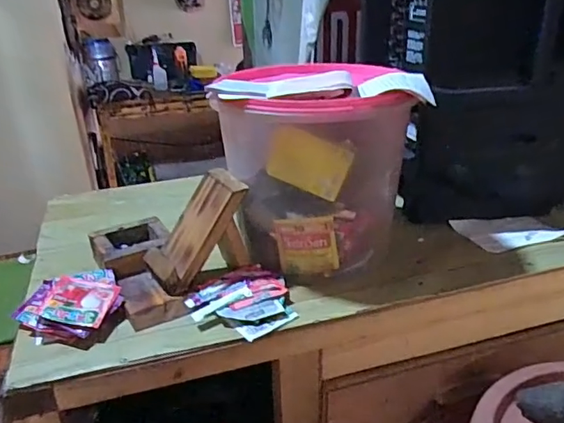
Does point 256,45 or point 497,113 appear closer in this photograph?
point 497,113

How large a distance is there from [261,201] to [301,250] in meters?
0.078

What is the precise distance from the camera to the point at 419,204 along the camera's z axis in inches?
30.70

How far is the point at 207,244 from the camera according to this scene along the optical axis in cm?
61.2

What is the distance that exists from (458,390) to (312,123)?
0.396 m

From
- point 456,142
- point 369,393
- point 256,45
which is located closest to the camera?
point 369,393

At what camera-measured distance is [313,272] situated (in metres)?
0.649

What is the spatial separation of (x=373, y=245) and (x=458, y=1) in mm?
325

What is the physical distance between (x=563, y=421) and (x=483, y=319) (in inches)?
5.79

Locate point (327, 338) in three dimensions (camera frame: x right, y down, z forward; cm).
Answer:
(5.3, 14.9, 60.0)

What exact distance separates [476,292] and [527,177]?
199 millimetres

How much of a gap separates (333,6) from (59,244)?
765 mm

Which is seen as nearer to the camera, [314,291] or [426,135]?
[314,291]

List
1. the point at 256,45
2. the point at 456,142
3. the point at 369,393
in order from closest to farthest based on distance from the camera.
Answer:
the point at 369,393 < the point at 456,142 < the point at 256,45

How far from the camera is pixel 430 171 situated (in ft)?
2.429

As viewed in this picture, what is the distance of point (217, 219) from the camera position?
613 mm

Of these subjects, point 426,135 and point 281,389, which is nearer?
point 281,389

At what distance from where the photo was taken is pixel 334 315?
592mm

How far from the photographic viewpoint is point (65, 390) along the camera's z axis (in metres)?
0.518

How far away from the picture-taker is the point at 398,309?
0.610 m

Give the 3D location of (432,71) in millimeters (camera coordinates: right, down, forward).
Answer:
(201, -187, 691)

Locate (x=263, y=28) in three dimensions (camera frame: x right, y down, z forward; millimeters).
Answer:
(-52, -506, 1424)

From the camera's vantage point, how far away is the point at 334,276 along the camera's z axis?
0.657 metres
